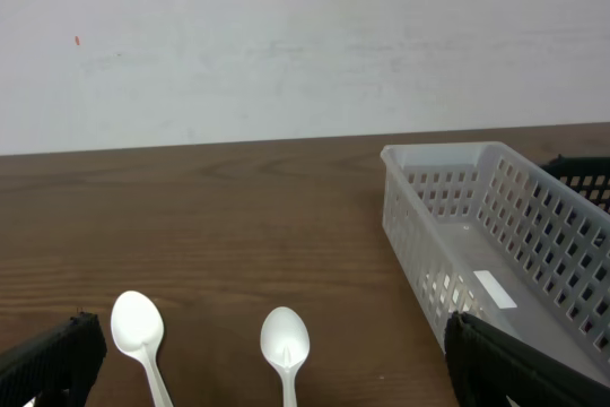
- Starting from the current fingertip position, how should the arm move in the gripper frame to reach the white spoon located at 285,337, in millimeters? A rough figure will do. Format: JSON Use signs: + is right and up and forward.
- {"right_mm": 13, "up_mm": -144, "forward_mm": 138}
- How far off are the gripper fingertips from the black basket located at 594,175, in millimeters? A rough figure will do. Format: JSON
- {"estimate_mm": 405}
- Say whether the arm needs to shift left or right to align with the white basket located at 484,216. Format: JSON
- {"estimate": "right"}
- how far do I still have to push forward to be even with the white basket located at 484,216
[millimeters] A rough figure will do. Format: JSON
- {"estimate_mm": 272}
